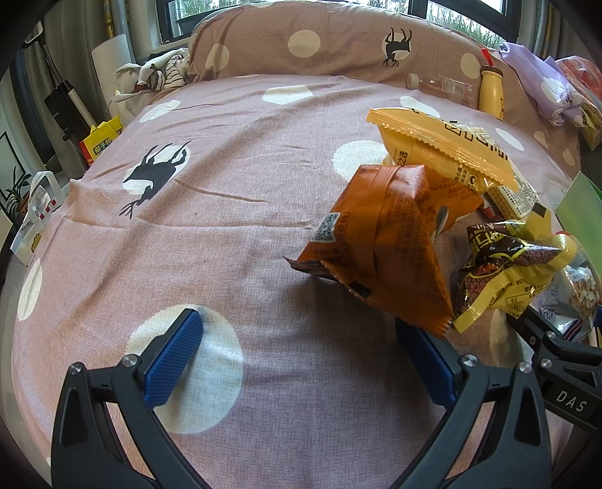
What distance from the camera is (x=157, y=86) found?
1.125 feet

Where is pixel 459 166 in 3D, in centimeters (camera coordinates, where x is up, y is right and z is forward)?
(3.8, 7.6, 8.7)

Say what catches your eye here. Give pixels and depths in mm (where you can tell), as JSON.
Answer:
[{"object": "orange pack", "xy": [384, 241], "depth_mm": 77}, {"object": "crumpled yellow-and-brown pack", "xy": [504, 271]}, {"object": "yellow pack", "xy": [444, 151], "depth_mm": 87}, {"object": "pink dotted bedsheet", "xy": [226, 226], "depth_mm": 137}]

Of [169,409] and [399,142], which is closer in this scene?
[169,409]

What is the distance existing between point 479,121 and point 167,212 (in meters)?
0.478

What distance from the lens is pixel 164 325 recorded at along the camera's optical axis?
0.322ft

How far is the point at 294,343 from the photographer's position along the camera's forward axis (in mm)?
98

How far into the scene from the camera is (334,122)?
21.6 centimetres

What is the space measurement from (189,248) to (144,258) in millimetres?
33

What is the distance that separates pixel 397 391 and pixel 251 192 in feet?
0.485

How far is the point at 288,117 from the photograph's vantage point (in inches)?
8.50

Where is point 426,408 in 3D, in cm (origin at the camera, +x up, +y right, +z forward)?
(-7.4, 5.7, 7.5)

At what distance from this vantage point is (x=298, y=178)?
163 millimetres

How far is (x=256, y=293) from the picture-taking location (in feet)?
0.368

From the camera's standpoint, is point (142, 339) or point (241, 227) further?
point (241, 227)

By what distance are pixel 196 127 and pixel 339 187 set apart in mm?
178

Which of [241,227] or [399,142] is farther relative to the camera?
[241,227]

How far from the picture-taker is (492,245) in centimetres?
8.8
